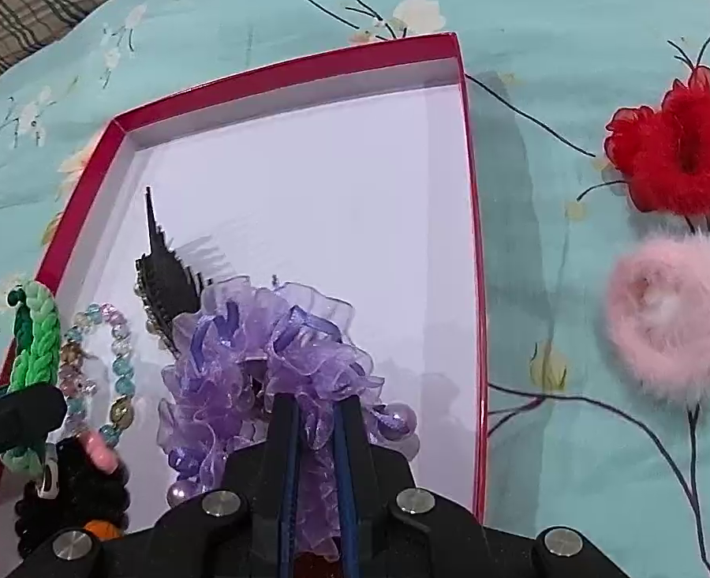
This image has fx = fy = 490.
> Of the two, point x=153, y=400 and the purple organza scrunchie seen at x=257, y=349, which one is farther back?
point x=153, y=400
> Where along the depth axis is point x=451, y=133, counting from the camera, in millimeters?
208 mm
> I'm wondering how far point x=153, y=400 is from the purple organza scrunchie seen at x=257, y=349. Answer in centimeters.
9.2 cm
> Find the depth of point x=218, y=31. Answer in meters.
0.282 m
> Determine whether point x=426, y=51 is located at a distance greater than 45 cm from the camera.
no
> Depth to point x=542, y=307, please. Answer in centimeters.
15.7 cm
